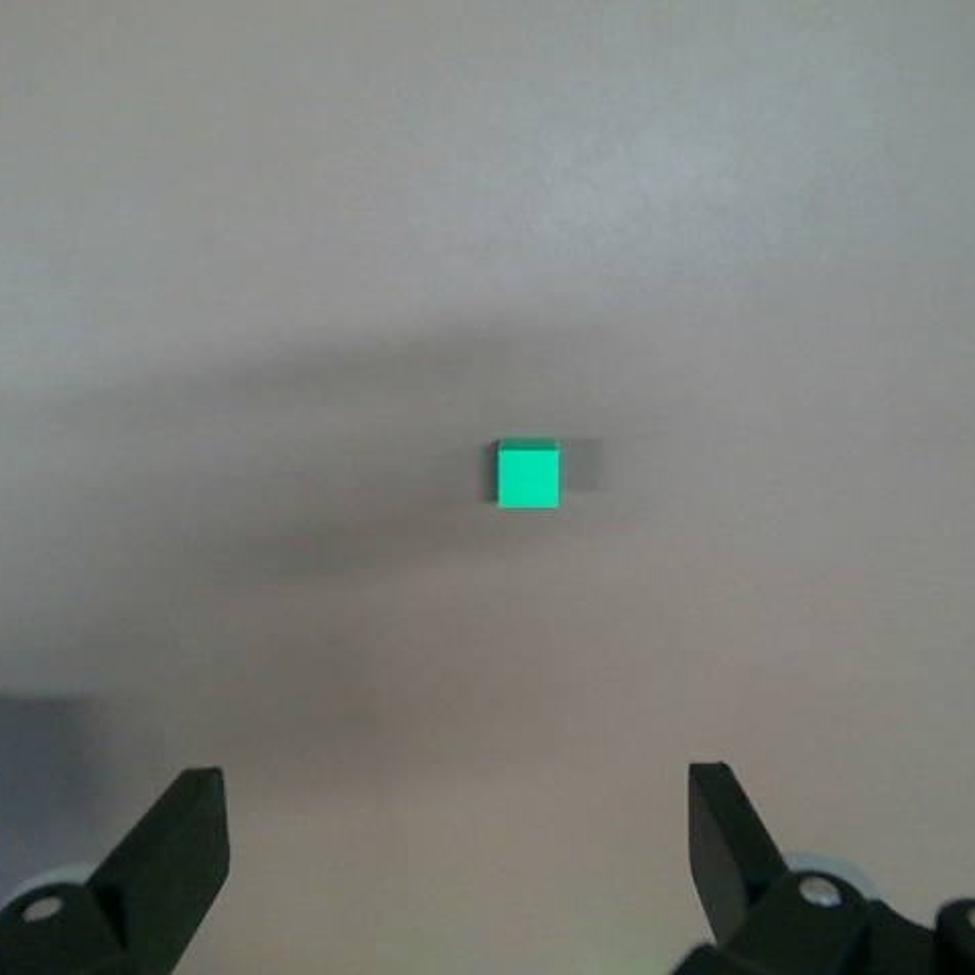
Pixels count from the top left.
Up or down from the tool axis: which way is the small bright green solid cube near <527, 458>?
up
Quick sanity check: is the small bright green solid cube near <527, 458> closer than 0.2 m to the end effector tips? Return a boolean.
false
